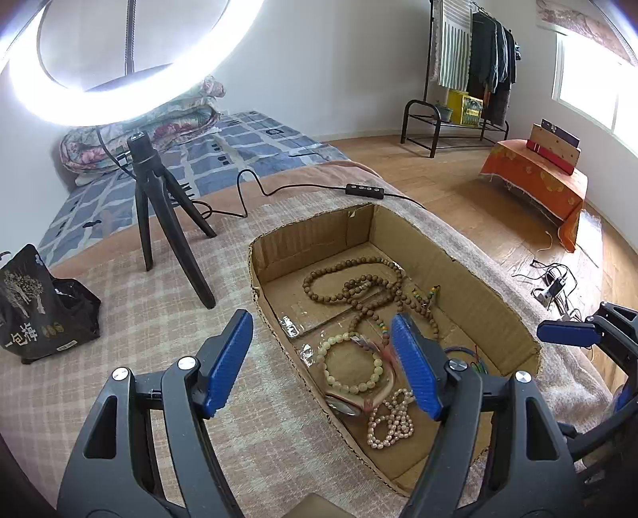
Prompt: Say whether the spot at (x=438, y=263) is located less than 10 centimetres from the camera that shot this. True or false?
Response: false

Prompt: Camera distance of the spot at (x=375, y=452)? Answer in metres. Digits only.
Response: 0.140

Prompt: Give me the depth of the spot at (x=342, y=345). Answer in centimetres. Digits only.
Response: 21.6

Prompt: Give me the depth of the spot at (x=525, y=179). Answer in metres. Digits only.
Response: 1.021

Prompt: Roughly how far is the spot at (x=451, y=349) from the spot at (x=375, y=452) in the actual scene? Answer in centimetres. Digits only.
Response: 12.0

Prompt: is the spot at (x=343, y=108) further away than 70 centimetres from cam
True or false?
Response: true

